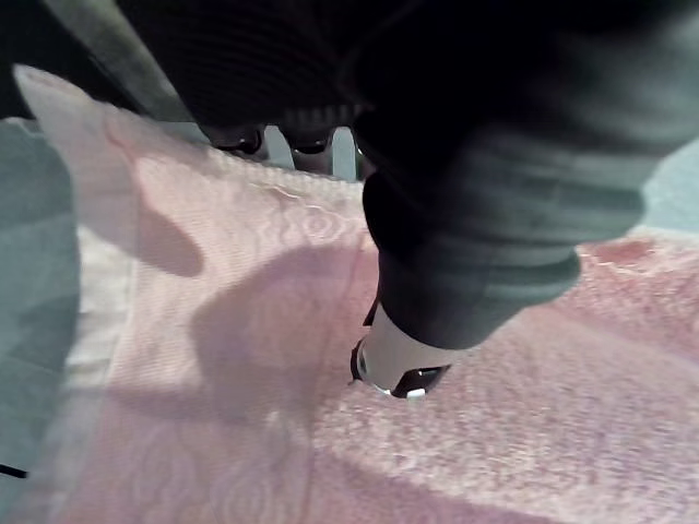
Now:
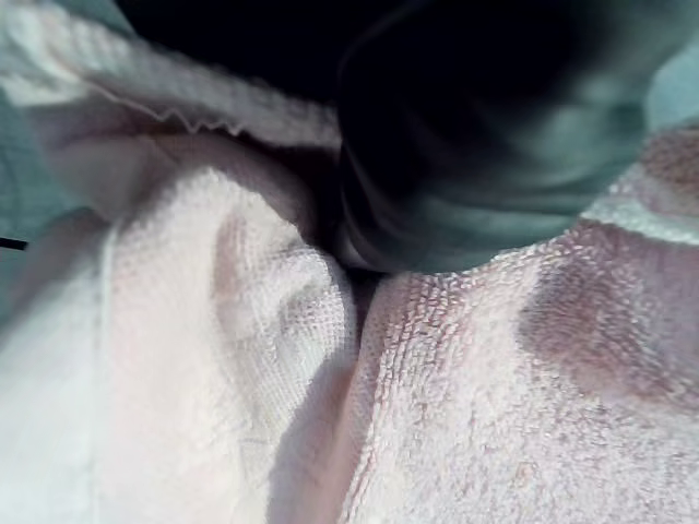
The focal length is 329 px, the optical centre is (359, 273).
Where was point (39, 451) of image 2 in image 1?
out of view
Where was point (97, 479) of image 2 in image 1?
out of view
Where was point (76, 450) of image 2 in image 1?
out of view
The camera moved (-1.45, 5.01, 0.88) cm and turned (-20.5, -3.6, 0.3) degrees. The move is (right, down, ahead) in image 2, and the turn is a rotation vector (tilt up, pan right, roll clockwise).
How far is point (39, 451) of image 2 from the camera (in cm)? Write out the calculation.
Match in image 1: out of view, so can't triangulate
Depth ~ 8.3 cm
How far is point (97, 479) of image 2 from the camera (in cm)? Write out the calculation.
Match in image 1: out of view, so can't triangulate
Depth ~ 8.8 cm
